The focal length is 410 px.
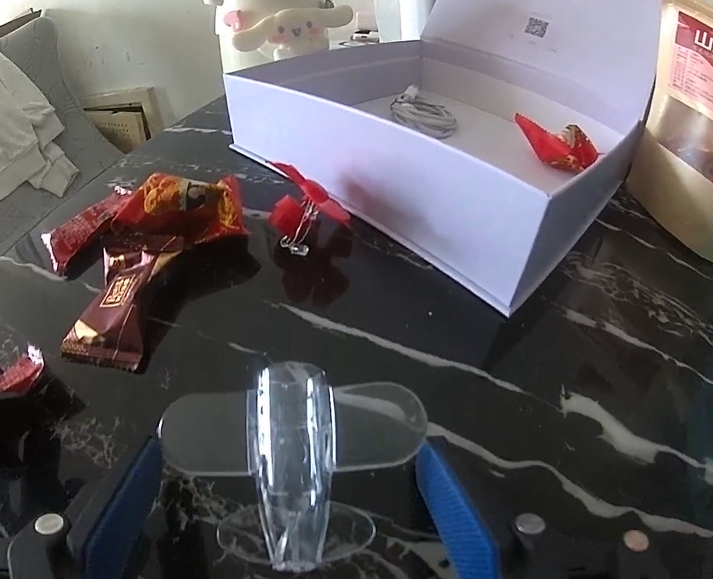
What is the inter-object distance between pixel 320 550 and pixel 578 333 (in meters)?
0.139

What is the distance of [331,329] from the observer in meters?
0.160

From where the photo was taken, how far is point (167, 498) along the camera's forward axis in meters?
0.107

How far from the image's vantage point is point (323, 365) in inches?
5.80

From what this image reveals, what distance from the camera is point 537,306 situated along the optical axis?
0.572 feet

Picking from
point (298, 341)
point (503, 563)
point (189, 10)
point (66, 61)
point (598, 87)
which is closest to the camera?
point (503, 563)

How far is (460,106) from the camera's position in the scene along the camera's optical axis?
0.347m

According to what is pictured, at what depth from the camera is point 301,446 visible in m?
0.100

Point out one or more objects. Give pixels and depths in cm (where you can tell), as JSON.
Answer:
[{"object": "coiled white cable", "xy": [423, 113]}, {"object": "box", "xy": [397, 203], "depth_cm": 18.9}, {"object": "red wrapped sweet", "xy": [554, 143], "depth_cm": 24.6}]

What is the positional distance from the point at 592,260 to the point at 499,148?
0.121m

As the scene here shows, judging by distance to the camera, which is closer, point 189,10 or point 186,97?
point 189,10

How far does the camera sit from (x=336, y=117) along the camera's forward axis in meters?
0.186

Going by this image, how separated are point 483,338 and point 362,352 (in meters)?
0.050

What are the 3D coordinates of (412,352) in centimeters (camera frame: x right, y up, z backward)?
(2.2, -2.3, -15.3)

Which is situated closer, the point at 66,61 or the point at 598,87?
the point at 598,87

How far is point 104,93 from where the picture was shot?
0.794 metres

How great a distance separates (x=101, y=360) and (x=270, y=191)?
0.453ft

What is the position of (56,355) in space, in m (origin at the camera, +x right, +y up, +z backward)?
(-0.131, -0.027, -0.143)
